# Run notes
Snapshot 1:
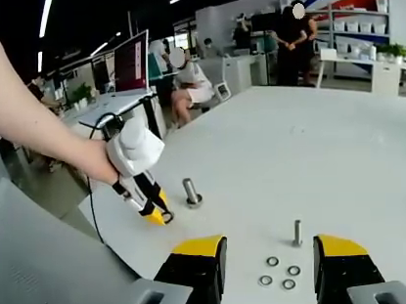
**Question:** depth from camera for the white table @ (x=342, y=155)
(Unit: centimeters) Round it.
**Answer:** 44

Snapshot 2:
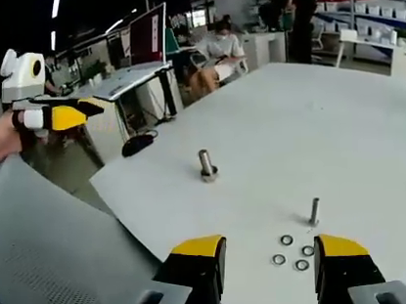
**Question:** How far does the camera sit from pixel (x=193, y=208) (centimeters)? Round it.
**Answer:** 37

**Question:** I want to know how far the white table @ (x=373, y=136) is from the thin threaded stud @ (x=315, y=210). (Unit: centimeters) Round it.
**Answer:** 32

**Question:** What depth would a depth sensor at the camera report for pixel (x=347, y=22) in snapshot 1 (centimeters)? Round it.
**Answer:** 350

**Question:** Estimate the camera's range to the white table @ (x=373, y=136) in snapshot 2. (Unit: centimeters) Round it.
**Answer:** 38

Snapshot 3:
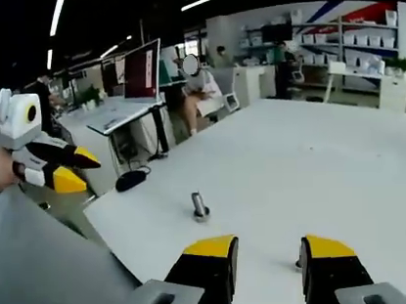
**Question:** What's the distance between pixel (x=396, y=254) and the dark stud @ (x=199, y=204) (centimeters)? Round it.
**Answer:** 39

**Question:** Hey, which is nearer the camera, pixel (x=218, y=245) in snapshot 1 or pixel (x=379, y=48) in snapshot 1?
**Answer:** pixel (x=218, y=245) in snapshot 1

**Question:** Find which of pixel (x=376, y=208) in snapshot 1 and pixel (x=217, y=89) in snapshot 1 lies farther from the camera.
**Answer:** pixel (x=217, y=89) in snapshot 1

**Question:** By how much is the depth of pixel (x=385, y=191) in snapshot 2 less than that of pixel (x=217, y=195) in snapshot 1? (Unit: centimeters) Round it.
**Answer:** 19

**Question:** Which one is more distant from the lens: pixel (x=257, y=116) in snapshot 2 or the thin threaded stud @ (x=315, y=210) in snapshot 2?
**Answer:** pixel (x=257, y=116) in snapshot 2

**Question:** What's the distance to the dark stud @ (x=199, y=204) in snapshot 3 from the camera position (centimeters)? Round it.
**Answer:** 41

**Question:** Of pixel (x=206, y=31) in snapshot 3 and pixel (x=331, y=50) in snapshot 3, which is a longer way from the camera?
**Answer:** pixel (x=206, y=31) in snapshot 3

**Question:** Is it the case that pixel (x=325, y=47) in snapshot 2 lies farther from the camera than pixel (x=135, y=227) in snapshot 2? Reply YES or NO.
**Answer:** YES

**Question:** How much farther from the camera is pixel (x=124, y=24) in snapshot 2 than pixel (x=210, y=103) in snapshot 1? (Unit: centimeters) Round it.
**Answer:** 168

